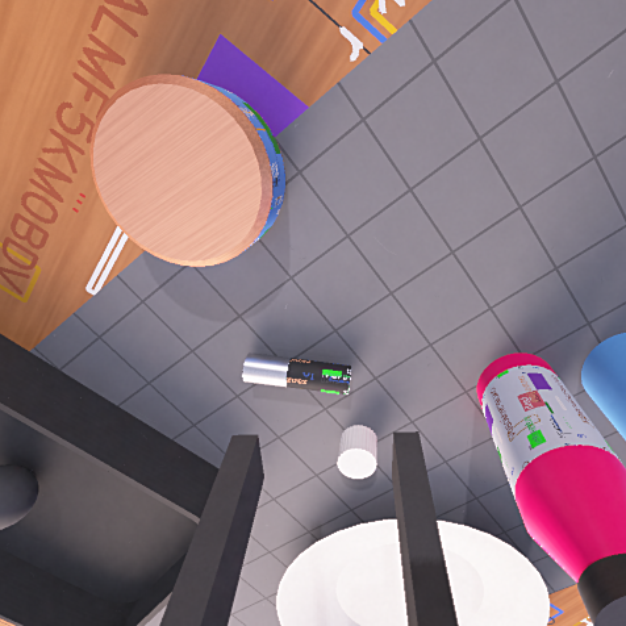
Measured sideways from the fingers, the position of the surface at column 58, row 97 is 14.0 centimeters left.
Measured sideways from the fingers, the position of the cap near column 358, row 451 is 1.1 centimeters right.
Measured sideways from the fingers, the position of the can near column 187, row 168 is 6.5 centimeters left.
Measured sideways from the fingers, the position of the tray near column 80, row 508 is 20.7 centimeters left.
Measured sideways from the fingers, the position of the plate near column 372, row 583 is 2.1 centimeters right.
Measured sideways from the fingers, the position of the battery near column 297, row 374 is 2.5 centimeters left.
